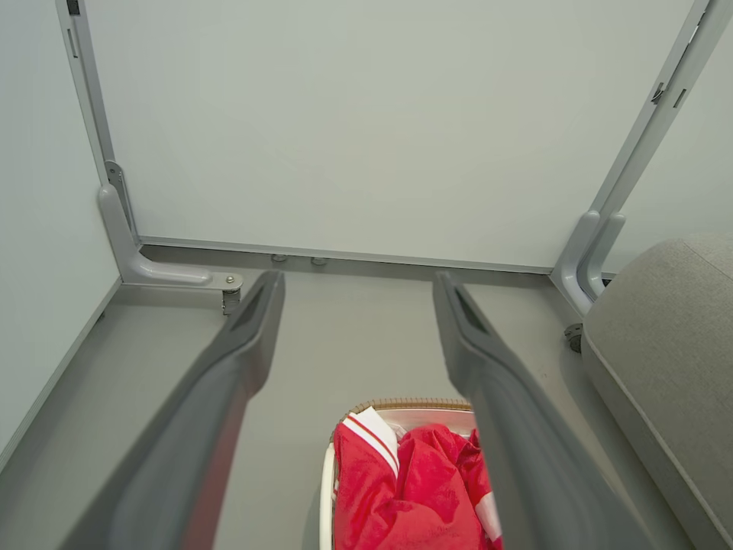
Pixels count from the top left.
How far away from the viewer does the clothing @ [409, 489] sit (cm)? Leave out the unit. 40
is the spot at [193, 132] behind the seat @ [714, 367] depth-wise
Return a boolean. True
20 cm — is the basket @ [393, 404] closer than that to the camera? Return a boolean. False
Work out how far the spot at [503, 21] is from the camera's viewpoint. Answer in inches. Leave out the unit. 23
